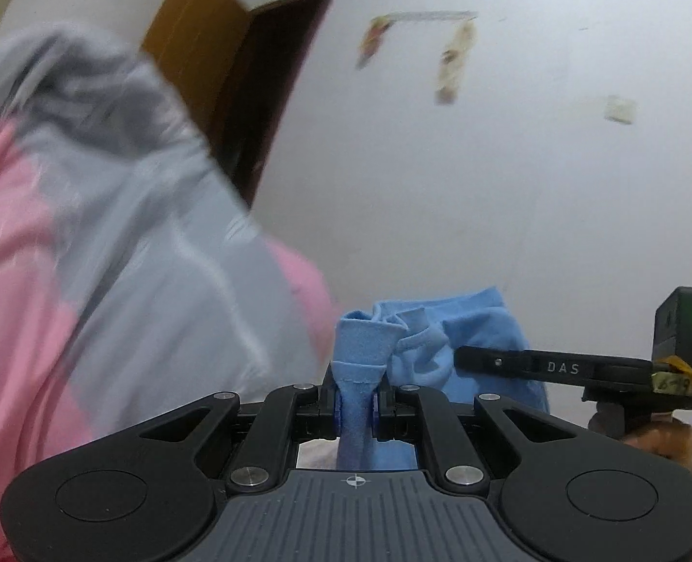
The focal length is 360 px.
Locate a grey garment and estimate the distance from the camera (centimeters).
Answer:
(128, 219), 27.5 centimeters

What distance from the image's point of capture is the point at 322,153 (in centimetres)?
138.7

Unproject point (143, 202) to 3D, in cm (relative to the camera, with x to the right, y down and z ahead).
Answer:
(-18.8, -7.3, 29.4)

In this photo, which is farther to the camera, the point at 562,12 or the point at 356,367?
the point at 562,12

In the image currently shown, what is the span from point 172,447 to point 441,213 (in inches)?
43.81

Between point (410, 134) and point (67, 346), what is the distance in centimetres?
120.5

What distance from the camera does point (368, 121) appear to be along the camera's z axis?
1.279m

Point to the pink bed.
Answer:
(12,277)

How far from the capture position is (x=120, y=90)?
0.934ft

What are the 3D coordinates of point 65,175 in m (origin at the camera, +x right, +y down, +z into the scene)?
(-0.233, -0.088, 0.225)

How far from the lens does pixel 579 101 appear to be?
85.2 centimetres

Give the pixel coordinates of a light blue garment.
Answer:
(453,335)

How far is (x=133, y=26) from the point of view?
53.36 inches

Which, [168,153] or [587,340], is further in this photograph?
[587,340]

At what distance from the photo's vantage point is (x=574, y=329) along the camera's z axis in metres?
0.852

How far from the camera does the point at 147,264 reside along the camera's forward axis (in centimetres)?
27.3

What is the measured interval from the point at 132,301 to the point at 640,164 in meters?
1.183

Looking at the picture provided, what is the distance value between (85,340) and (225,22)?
7.453 feet

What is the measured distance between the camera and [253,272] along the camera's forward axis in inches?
13.60

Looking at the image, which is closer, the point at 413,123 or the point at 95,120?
the point at 95,120
